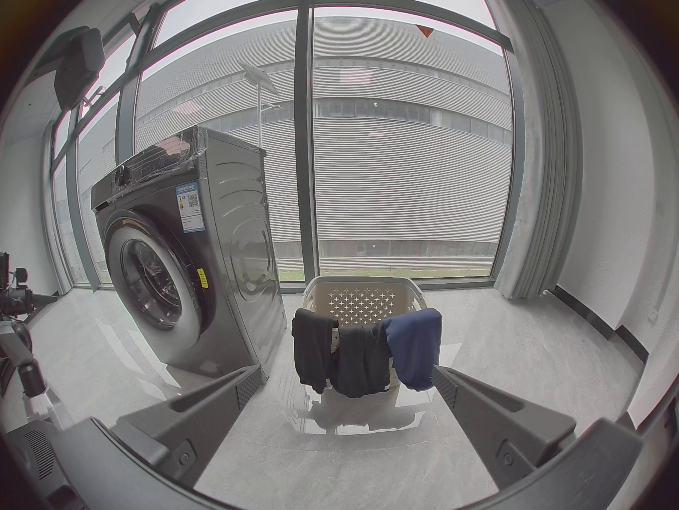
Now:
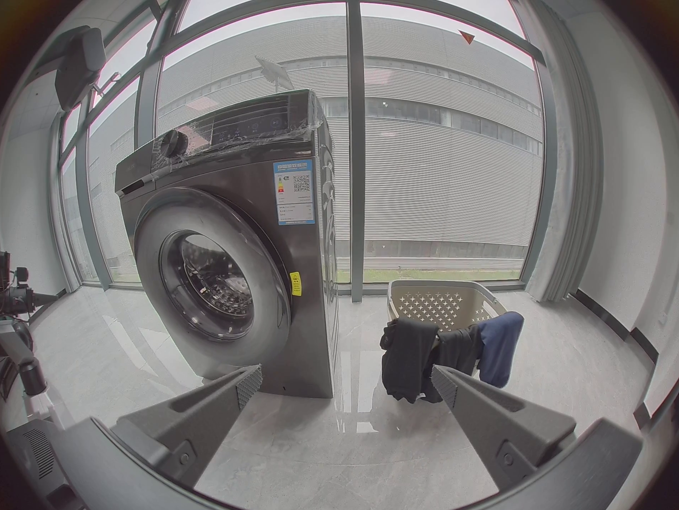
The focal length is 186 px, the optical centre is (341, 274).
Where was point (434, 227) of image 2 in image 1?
[389, 225]
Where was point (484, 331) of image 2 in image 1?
[389, 327]
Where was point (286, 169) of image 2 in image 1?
[183, 191]
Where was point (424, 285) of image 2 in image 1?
[352, 282]
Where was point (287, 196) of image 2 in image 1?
[186, 211]
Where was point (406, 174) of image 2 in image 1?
[356, 173]
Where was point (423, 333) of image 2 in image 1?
[315, 325]
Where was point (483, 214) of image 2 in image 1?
[443, 210]
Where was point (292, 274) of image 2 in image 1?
[198, 270]
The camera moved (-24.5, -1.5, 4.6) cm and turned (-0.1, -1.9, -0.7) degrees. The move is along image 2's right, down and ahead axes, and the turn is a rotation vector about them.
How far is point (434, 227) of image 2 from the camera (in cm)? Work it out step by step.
Match in image 1: (389, 225)
Lens distortion: too large to triangulate
Depth by eye ~ 109.1 cm
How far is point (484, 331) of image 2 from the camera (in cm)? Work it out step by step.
Match in image 1: (389, 327)
Lens distortion: too large to triangulate
Depth by eye ~ 41.1 cm
